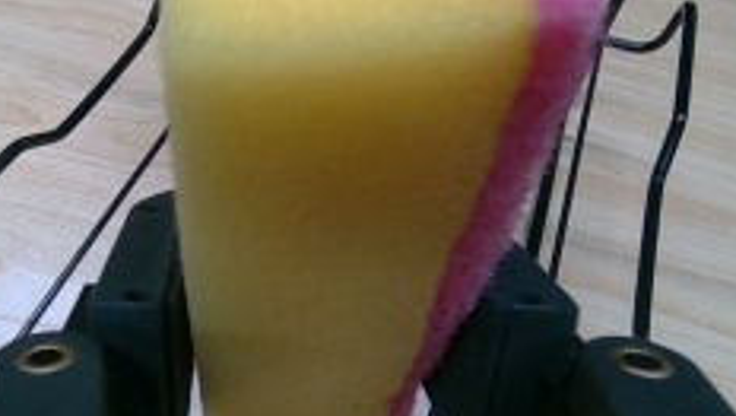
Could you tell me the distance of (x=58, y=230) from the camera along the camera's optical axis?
0.201 m

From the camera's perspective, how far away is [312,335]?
6.8cm

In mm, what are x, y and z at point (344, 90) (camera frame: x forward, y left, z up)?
(43, 2, 7)

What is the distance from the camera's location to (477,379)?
0.082 metres

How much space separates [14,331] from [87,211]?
46 millimetres

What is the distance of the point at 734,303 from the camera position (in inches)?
8.70

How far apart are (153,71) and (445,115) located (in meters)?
0.229

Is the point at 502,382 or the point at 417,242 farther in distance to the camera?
the point at 502,382

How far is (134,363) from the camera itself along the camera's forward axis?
0.235 ft

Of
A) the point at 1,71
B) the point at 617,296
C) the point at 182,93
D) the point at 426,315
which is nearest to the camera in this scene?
the point at 182,93

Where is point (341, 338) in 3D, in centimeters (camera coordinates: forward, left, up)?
(6.8, 0.3, -1.3)

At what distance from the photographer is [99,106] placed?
23.8 centimetres

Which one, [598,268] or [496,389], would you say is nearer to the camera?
[496,389]

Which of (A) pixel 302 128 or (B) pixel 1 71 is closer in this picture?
(A) pixel 302 128

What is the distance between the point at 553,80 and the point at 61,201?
197mm

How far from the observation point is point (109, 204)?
0.211m

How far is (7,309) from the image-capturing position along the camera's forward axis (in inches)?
7.15

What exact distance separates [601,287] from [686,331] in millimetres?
25

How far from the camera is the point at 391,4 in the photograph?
4.2 centimetres

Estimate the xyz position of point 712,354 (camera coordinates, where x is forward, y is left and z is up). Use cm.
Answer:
(20.8, -9.3, -4.1)

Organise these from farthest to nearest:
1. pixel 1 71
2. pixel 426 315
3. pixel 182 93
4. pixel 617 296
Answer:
pixel 1 71
pixel 617 296
pixel 426 315
pixel 182 93

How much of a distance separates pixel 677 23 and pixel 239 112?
0.285 metres

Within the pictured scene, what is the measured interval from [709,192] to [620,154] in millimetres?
29
